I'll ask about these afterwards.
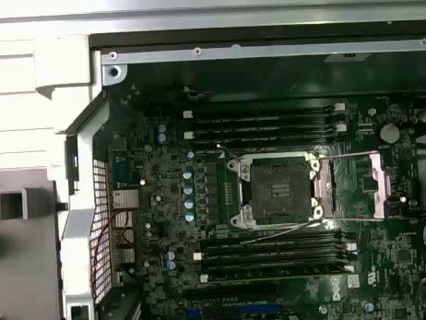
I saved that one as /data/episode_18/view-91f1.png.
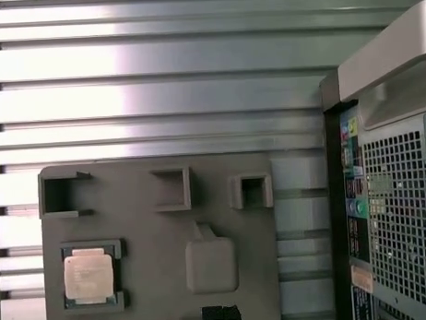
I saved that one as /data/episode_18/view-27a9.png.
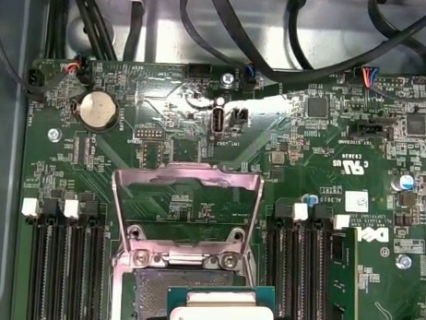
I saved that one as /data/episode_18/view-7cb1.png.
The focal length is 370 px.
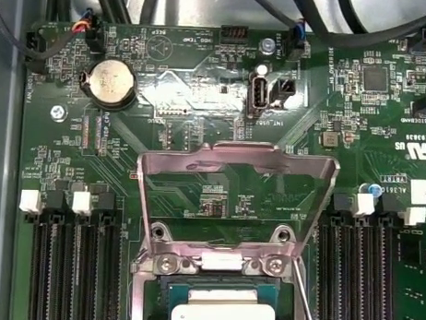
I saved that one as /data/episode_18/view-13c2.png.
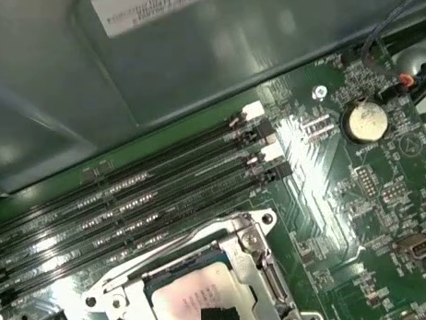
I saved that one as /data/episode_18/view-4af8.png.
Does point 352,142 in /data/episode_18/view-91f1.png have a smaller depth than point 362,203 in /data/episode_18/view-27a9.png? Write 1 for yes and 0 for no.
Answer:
0
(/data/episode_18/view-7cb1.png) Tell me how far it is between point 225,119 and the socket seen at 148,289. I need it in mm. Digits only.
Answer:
101
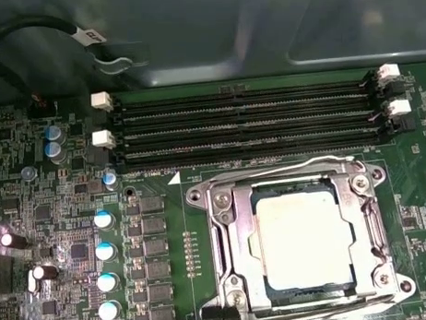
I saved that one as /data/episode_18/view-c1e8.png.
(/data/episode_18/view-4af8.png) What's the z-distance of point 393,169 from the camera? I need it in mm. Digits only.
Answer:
191
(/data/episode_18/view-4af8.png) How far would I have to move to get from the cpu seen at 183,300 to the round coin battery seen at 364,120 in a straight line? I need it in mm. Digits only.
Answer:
124
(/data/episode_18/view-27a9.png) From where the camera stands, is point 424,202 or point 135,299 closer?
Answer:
point 424,202
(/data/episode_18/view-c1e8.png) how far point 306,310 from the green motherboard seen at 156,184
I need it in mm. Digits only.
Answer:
93
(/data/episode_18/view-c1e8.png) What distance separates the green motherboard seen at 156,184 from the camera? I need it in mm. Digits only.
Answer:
183
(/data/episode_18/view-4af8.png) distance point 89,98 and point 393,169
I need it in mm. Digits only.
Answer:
154
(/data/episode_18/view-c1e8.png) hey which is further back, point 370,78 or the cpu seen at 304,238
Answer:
point 370,78
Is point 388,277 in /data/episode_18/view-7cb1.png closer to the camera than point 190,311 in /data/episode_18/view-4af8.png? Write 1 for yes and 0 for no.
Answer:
0
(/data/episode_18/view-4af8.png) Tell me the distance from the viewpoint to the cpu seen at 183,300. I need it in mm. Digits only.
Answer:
166
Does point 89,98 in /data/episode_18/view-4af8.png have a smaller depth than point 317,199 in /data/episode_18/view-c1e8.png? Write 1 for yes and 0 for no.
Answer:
1
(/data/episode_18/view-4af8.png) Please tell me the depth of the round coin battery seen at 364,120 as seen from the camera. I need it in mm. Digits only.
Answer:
185
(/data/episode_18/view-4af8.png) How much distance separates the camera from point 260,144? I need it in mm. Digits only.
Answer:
171
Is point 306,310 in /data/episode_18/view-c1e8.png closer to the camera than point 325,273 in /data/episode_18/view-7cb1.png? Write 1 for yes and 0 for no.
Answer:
1
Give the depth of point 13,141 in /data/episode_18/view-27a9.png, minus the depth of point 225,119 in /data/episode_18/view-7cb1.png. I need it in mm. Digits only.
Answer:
138
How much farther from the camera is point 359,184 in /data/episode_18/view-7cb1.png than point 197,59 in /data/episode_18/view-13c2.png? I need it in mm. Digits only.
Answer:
35
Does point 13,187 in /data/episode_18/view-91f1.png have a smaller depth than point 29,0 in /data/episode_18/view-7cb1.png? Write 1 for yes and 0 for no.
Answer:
0
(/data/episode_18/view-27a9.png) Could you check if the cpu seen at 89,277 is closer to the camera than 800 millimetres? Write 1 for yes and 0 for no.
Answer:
1
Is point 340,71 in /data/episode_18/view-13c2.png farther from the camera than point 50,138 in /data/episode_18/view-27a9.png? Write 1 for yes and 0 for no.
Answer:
0
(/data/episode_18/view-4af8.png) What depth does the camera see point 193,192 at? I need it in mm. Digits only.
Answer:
178
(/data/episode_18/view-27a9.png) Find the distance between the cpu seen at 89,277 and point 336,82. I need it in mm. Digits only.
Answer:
273
